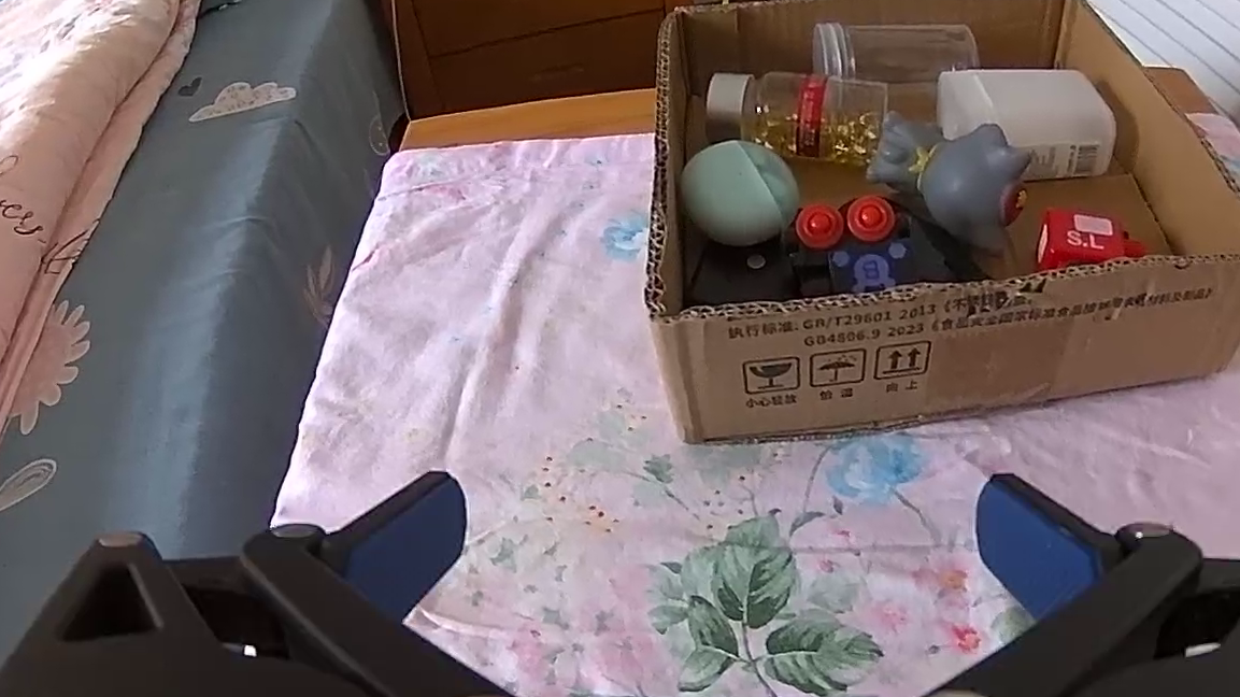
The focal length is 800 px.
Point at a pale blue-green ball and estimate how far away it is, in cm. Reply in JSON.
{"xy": [739, 187], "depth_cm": 34.7}
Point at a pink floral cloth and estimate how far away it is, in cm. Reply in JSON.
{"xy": [40, 124], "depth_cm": 55.1}
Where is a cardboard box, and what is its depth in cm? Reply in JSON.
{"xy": [1020, 338], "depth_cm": 27.9}
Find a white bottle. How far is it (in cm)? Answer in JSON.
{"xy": [1050, 114], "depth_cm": 36.9}
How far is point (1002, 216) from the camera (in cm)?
33.5
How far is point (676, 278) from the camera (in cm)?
32.3
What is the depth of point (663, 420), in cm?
32.5
